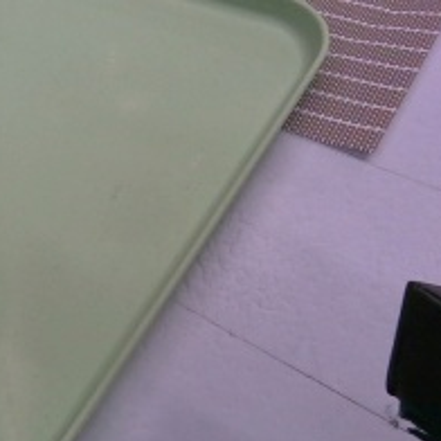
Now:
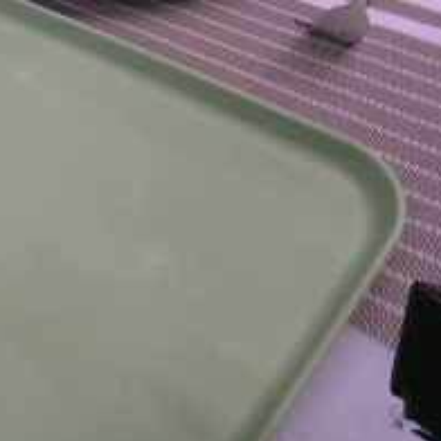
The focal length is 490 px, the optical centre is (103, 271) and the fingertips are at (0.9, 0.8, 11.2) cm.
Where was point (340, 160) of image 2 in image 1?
[277, 14]
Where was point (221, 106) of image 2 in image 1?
out of view
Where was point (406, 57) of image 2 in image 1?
out of view
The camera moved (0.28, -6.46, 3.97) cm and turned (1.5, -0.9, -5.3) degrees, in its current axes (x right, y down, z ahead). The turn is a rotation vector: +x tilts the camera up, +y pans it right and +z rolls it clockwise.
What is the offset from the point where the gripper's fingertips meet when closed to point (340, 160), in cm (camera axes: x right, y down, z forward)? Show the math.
Same point in image 1: (277, 14)
Lens distortion: small
Corrected for the turn = (277, 14) rotated by (-1.5, 0.9, 5.3) degrees = (306, 46)
Disparity in y = 46 − 160 = -114 px
Pixels from centre = 46 − 271 = -225 px
Depth = (focal length × move down − pixels from centre × move ahead) / disparity = (490 × (-6.46) − (-225) × 3.97) / (-114) = (-3165.4 − (-893.25)) / (-114) = -2272.15 / (-114) = 19.9 cm
Right of the camera = (x − centre x) × depth / focal length = (340 − 103) × 19.9 / 490 = 9.6 cm
Down from the camera = (y − centre y) × depth / focal length = (160 − 271) × 19.9 / 490 = -4.5 cm
Offset = (right, down, depth) − fingertips = (9.6, -4.5, 19.9) − (0.9, 0.8, 11.2) = (8.7, -5.3, 8.7) cm
Is that point where the fingertips would close? no
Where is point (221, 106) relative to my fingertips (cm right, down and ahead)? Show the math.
Same point in image 1: out of view, so can't triangulate
Depth ≈ 21.6 cm
Right of the camera = (x − centre x) × depth / focal length = (221 − 103) × 21.6 / 490 = 5.2 cm
Down from the camera = (y − centre y) × depth / focal length = (106 − 271) × 21.6 / 490 = -7.3 cm
Offset = (right, down, depth) − fingertips = (5.2, -7.3, 21.6) − (0.9, 0.8, 11.2) = (4.3, -8.1, 10.4) cm
Is that point where the fingertips would close? no
